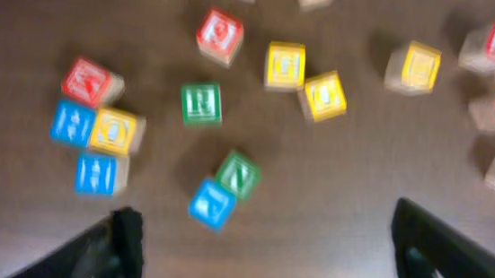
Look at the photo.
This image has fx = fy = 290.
dist the blue cube located at (212, 207) to the yellow-faced cube located at (286, 55): 140 millimetres
the yellow cube located at (116, 122) est. width: 32 millimetres
the green-faced wooden cube located at (237, 178) grip opening: 32 millimetres
the blue cube located at (212, 207) width: 32 millimetres
estimated 3D distance, the yellow cube located at (116, 122) to the green-faced wooden cube located at (237, 178): 108 millimetres
